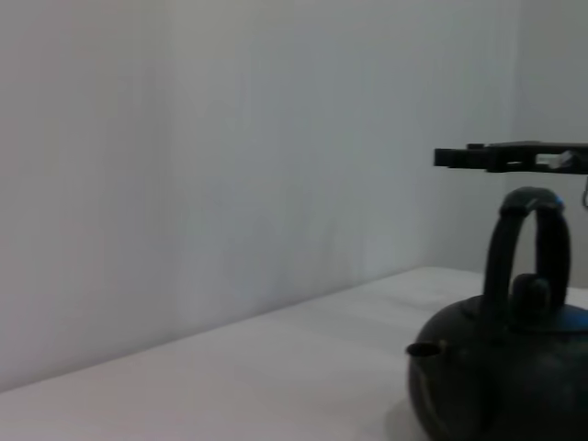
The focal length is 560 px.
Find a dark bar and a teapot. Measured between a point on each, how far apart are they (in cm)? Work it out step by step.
Dark bar: pixel (510, 158), depth ≈ 43.9 cm
Teapot: pixel (501, 367), depth ≈ 29.1 cm
Offset across the image ≈ 14.0 cm
Depth offset = 43.9 - 29.1 = 14.8 cm
Distance = √(offset across the image² + depth offset²) = √(14.0² + 14.8²) = 20.4 cm
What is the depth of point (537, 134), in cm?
94.1
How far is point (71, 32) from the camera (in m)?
0.426
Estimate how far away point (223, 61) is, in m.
0.527
